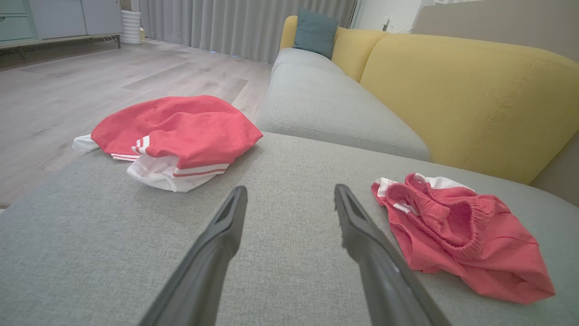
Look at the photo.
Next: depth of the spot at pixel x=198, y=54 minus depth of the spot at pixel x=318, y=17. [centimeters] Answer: Around 52 centimeters.
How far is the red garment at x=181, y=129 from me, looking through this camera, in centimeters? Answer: Around 29 centimeters.
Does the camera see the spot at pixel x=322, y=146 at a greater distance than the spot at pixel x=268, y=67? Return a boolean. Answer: False
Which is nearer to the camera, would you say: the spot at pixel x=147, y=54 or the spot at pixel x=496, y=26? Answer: The spot at pixel x=496, y=26.
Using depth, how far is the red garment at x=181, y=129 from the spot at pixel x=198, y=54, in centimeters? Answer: Around 327 centimeters.
